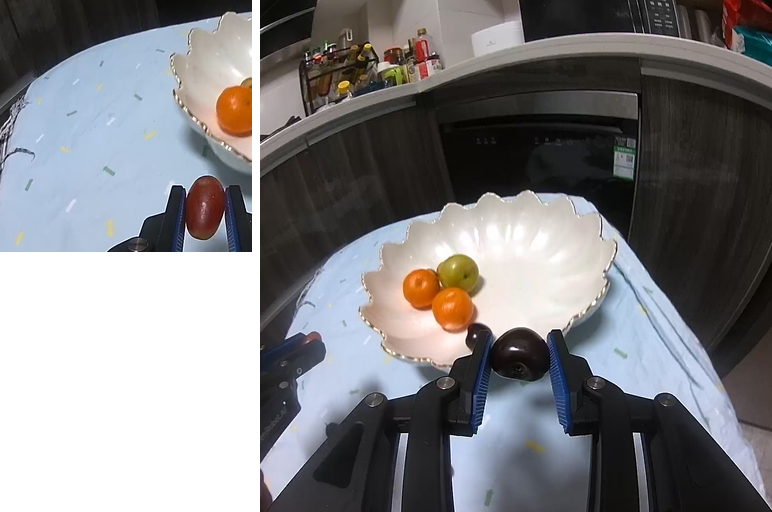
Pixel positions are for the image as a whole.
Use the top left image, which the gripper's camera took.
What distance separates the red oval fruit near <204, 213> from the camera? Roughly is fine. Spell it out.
Ten centimetres
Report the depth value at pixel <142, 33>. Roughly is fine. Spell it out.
Forty-six centimetres
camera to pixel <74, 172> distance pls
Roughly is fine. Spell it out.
Twenty-eight centimetres
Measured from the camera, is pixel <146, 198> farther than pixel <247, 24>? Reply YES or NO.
NO
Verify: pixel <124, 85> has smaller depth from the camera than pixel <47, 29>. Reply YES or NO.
YES
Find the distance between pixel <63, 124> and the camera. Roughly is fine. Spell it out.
Thirty-four centimetres
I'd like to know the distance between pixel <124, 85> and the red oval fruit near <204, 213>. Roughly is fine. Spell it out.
Twenty-eight centimetres
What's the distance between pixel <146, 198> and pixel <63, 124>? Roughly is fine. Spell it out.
Sixteen centimetres
